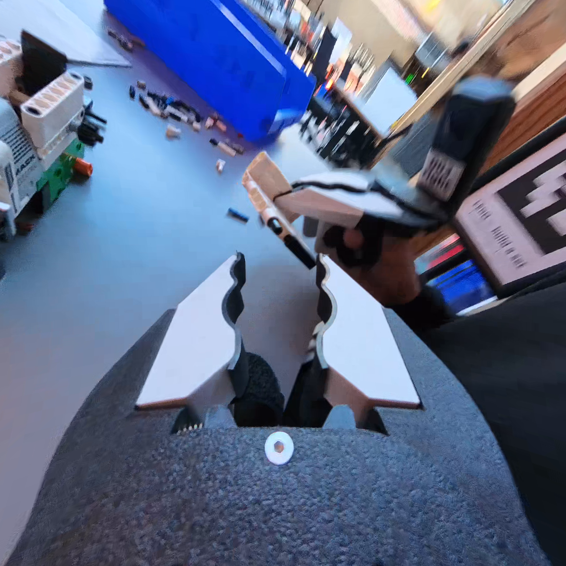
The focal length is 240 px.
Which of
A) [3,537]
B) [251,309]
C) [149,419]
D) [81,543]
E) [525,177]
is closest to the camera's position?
[81,543]

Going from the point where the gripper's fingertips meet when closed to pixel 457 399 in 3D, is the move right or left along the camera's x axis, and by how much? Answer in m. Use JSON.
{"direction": "right", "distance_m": 0.046}

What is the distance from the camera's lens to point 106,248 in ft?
0.518

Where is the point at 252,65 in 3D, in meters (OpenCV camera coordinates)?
(-0.041, -0.292, 0.319)

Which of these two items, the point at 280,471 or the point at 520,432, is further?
the point at 520,432

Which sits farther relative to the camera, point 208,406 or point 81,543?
point 208,406

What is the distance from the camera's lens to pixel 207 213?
0.773ft

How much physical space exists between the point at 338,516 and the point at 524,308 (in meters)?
0.254

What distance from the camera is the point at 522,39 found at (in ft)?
13.426

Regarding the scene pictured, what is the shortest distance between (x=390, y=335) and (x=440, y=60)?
6.936 m

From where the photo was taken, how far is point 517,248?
0.443m

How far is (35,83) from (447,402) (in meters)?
0.241

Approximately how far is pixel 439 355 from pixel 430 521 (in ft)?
0.725

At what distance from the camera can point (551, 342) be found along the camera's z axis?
6.40 inches

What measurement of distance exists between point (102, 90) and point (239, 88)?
0.180m

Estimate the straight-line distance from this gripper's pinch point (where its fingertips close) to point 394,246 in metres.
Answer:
0.134

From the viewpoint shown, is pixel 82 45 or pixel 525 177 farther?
pixel 525 177

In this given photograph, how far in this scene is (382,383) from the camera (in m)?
0.067

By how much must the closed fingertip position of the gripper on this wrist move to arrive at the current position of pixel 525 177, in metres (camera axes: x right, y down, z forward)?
(0.452, -0.184, 0.291)

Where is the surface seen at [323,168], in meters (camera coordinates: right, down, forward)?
(0.094, -0.267, 0.554)

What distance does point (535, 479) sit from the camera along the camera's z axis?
113 millimetres

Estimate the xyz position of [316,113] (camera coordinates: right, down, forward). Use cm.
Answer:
(40.1, -201.3, 282.3)

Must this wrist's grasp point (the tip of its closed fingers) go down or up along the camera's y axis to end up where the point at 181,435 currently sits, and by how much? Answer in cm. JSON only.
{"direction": "down", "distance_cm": 4.8}

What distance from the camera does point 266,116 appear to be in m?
0.354

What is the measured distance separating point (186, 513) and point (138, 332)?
0.405 ft

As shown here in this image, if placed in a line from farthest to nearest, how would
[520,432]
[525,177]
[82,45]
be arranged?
1. [525,177]
2. [82,45]
3. [520,432]

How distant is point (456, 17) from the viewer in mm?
4239
